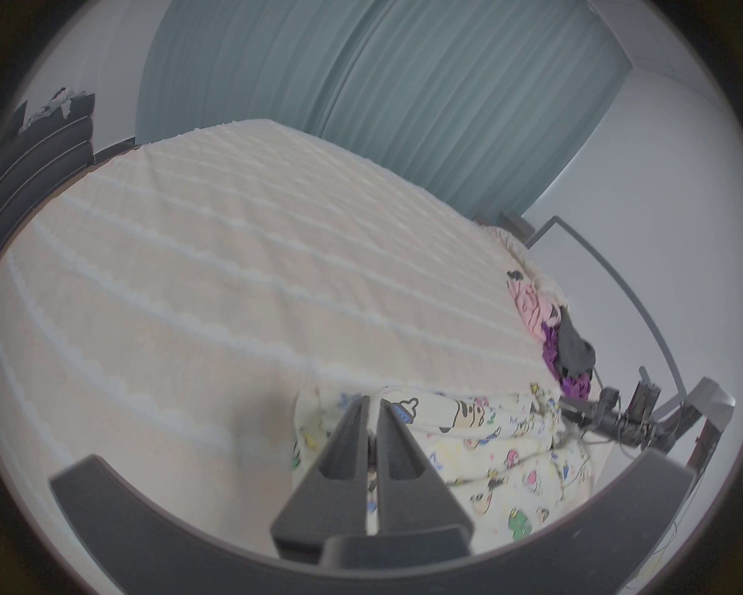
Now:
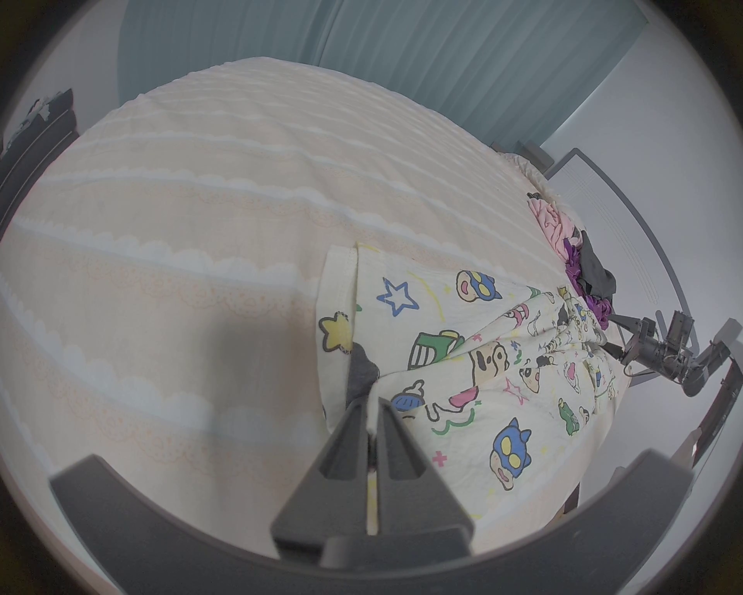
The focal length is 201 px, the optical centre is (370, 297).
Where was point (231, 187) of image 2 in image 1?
[208, 332]
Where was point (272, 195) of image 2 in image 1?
[246, 347]
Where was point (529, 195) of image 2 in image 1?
[510, 274]
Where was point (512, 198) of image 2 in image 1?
[490, 287]
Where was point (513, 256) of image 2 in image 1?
[483, 368]
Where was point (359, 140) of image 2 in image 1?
[340, 254]
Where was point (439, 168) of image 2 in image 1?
[417, 275]
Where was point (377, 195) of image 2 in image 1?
[347, 336]
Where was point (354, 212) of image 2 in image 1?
[321, 365]
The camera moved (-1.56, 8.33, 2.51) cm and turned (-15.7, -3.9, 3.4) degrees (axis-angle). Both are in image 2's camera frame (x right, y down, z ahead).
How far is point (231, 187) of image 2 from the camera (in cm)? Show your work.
Match in image 1: (208, 332)
Lens distortion: too large to triangulate
Depth ≈ 12.6 cm
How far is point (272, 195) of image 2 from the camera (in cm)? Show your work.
Match in image 1: (246, 347)
Lens distortion: too large to triangulate
Depth ≈ 13.6 cm
